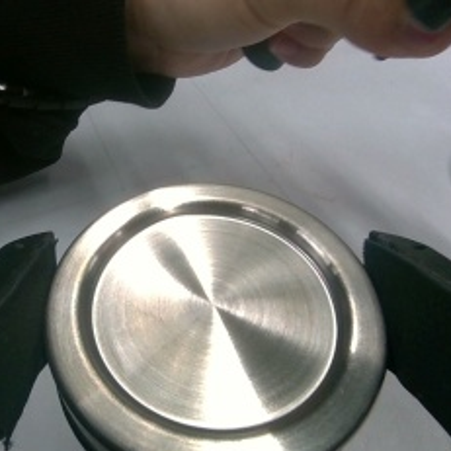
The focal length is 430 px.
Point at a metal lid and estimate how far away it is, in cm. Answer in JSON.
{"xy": [215, 330], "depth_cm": 7.9}
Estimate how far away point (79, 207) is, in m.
0.267
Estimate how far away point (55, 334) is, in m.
0.077
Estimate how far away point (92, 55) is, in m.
0.179
